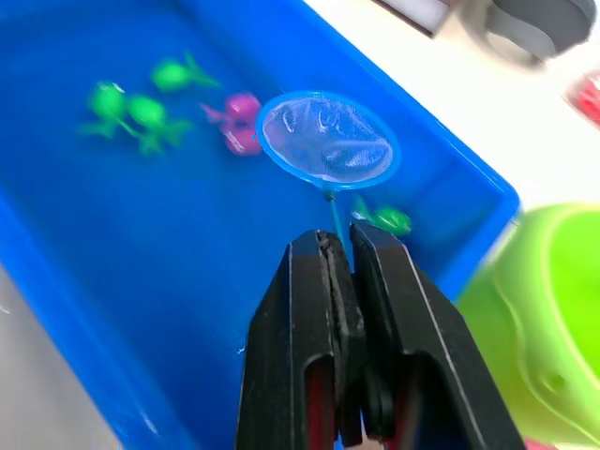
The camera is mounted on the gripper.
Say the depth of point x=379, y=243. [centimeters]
around 7.6 cm
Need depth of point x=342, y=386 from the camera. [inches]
around 2.4 in
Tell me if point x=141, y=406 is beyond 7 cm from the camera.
yes
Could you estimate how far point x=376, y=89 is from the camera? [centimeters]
around 21.4 cm
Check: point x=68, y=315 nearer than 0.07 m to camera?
no
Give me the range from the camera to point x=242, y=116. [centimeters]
around 22.2 cm
